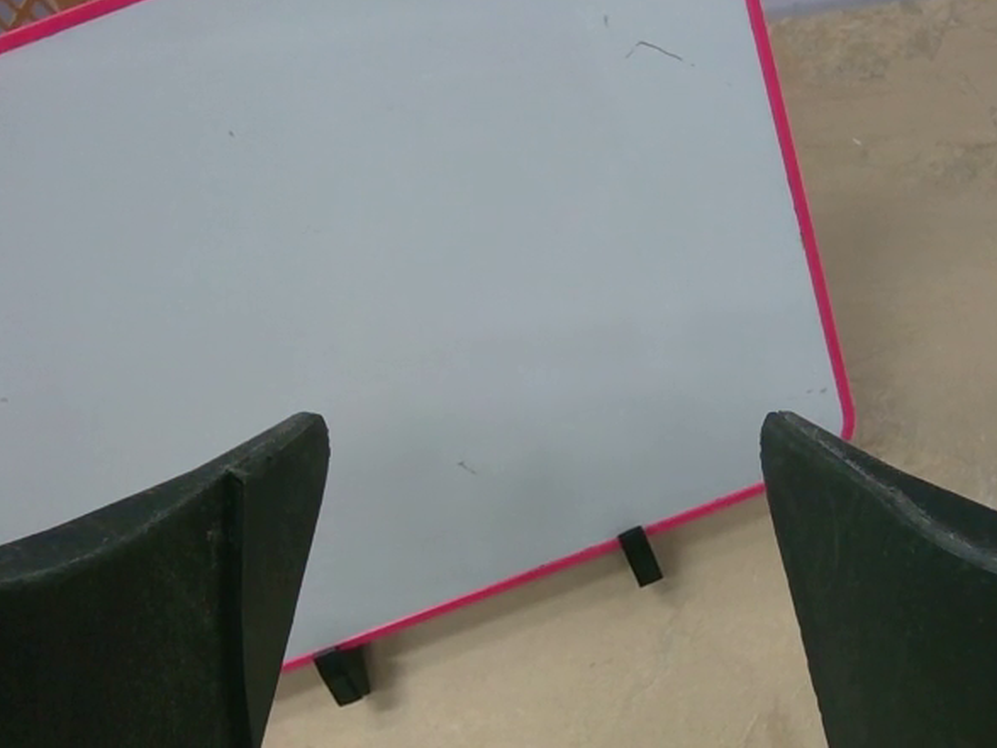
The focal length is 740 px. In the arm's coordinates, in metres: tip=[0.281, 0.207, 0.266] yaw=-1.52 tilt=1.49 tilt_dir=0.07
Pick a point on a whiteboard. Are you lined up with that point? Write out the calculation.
Whiteboard: pixel (375, 189)
Going straight down, the gripper lands at: (663, 670)
Gap right in the image ≈ -0.084 m
Gap up in the image ≈ 0.149 m
Image right, in the arm's axes = (cos(yaw), sin(yaw)) = (cos(-1.52), sin(-1.52)) = (0.051, -0.999)
Image up, in the arm's axes = (-sin(yaw), cos(yaw)) = (0.999, 0.051)
Move = gap right × image right + gap up × image up = -0.084 × (0.051, -0.999) + 0.149 × (0.999, 0.051) = (0.145, 0.092) m
Target = tip + move = (0.281, 0.207) + (0.145, 0.092) = (0.426, 0.299) m
Length of the move = √(0.145² + 0.092²) = 0.172 m
Lined up (within 0.02 m)? 0.172 ≥ 0.02, so no
